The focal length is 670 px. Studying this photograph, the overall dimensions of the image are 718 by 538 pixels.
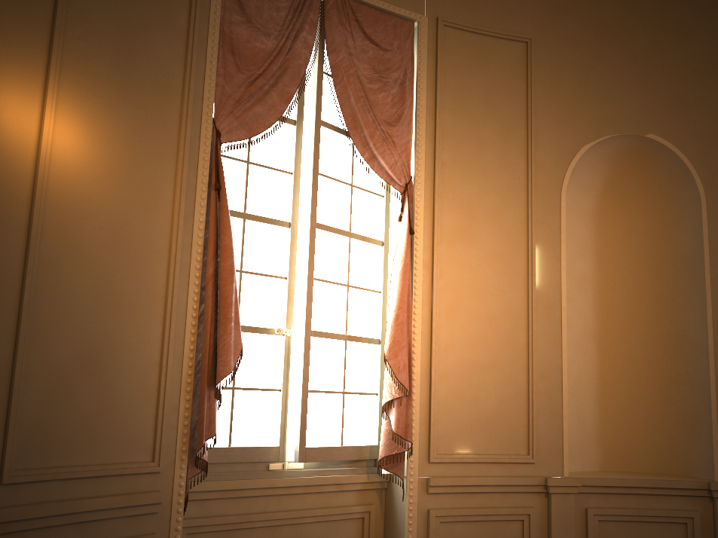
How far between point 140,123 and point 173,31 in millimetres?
533

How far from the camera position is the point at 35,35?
2723mm

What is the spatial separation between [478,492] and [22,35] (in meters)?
3.23

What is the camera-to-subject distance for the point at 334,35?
13.1 ft

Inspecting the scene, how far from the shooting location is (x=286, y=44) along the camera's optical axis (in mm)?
3723

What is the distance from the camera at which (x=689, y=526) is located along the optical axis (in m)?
3.92

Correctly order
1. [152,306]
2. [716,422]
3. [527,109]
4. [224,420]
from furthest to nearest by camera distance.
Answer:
[527,109] → [716,422] → [224,420] → [152,306]

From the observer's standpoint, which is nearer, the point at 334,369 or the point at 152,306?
the point at 152,306

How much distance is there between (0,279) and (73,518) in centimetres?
97

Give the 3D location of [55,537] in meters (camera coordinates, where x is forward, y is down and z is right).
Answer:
(2.59, 1.04, -1.17)

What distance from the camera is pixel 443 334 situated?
4.01 meters

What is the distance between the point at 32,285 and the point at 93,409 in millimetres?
567

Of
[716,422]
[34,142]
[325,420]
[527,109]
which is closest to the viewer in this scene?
[34,142]

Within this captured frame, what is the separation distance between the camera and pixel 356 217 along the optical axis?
4105 millimetres

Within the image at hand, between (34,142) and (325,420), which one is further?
(325,420)

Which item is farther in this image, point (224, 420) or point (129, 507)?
point (224, 420)

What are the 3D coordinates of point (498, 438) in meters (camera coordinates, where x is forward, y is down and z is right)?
(3.99, 1.03, 0.85)

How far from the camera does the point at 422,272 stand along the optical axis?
4033mm

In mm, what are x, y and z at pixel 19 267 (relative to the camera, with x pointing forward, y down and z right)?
(2581, -5, -1275)

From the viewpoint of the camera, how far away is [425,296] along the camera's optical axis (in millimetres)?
4016

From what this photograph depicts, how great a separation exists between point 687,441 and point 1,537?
390 cm

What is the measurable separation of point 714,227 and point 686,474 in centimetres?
162

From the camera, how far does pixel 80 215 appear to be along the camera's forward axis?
282 cm
